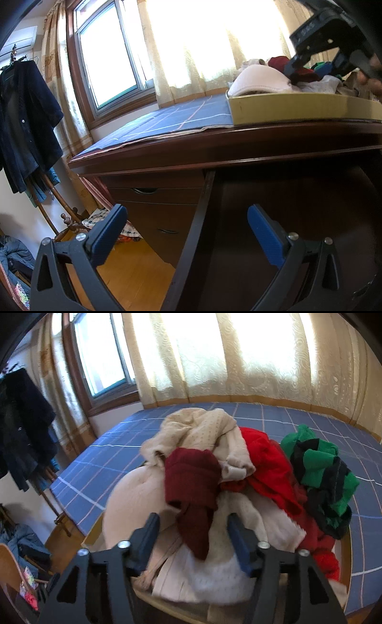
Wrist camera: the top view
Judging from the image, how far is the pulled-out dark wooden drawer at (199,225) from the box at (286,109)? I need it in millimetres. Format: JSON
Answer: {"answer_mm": 152}
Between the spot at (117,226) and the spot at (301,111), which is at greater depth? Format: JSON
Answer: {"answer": "spot at (301,111)"}
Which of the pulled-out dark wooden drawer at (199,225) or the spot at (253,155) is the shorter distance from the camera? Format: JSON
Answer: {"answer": "pulled-out dark wooden drawer at (199,225)"}
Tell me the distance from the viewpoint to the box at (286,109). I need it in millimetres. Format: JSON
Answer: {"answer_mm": 119}
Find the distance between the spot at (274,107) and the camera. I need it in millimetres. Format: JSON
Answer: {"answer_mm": 123}
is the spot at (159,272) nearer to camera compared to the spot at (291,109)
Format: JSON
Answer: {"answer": false}
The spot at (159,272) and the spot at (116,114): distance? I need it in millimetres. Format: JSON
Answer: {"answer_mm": 1044}
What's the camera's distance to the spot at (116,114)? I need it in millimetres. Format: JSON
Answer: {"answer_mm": 912}
